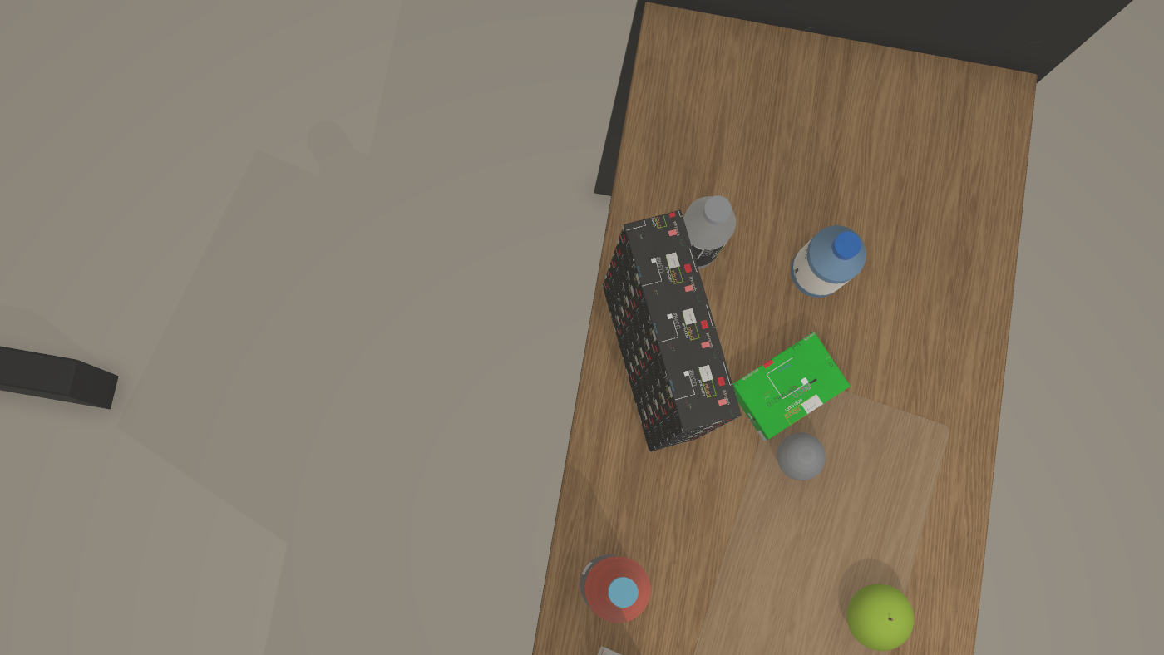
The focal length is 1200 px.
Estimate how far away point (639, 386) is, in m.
1.371
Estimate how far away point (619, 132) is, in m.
2.031
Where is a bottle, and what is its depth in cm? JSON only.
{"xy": [614, 588], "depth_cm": 121.1}
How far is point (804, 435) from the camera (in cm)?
140.5
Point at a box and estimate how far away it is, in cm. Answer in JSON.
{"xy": [668, 333], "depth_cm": 116.0}
